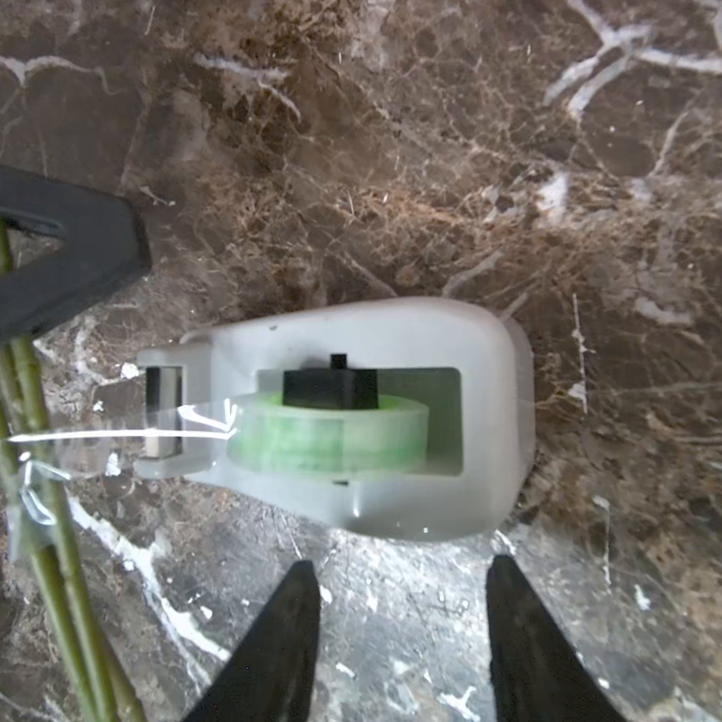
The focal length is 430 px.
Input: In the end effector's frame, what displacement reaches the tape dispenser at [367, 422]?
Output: left: 0.8 cm, up: 2.9 cm, forward: 1.5 cm
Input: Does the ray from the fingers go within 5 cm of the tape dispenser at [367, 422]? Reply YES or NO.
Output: YES
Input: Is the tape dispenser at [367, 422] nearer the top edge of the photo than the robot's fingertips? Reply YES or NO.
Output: YES
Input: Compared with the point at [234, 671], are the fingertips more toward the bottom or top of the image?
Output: top
